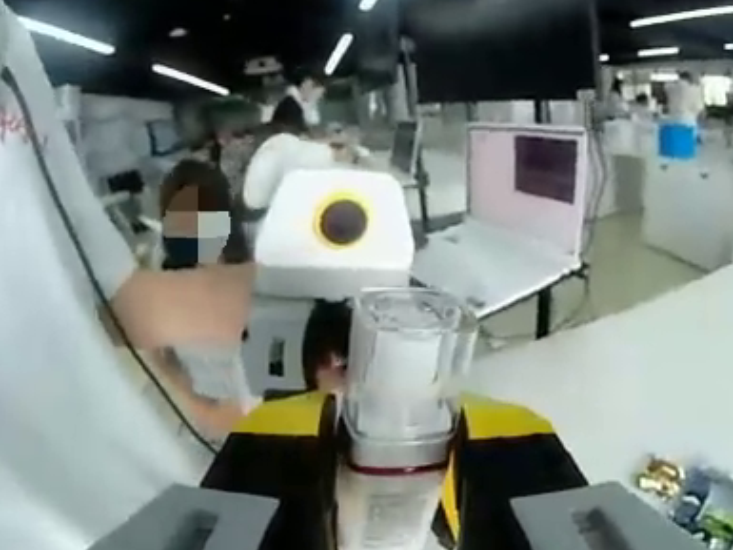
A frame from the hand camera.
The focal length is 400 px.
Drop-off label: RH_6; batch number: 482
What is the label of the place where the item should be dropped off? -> The drop-off label is RH_6.
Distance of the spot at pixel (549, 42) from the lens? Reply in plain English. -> Relative to the camera, the spot at pixel (549, 42) sits at a depth of 0.47 meters.
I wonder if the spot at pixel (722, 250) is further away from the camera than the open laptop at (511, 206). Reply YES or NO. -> YES
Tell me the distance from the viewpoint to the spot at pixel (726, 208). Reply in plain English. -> The distance from the camera to the spot at pixel (726, 208) comes out to 1.71 meters.
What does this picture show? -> A black and yellow gripper is holding a clear container in a busy indoor workspace, with people, an open laptop and a white device in the background.
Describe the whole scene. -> The view looks past a gripper with black and yellow jaws holding a clear container, with a white table on the right and a few small colourful items in its lower corner. Behind it are a white device with a dark circle ringed in yellow and an open laptop with a pinkish screen. Several people are in the large room, which has a dark ceiling and strip lights.
